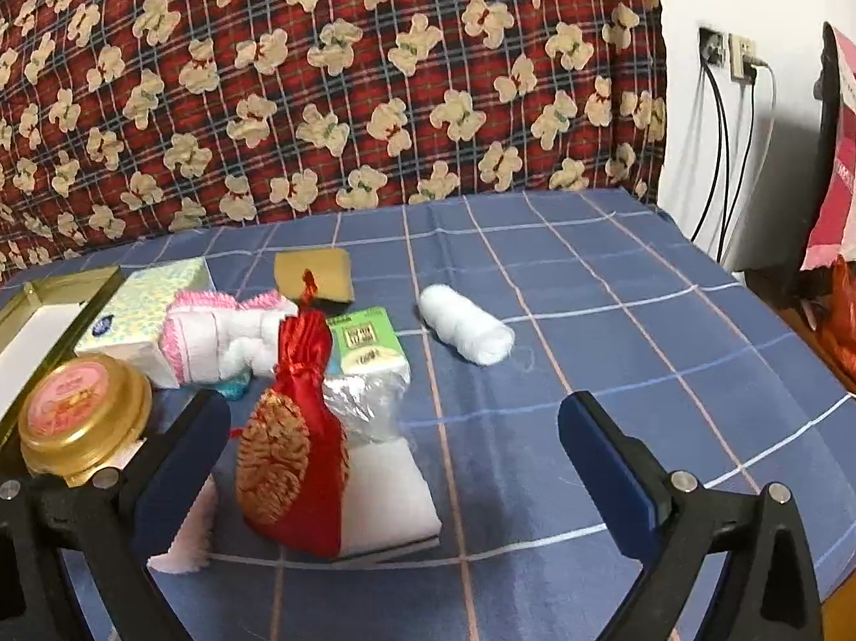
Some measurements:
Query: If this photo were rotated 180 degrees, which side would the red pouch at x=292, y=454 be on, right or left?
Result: Right.
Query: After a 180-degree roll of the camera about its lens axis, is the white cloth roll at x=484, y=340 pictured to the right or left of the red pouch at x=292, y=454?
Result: Left.
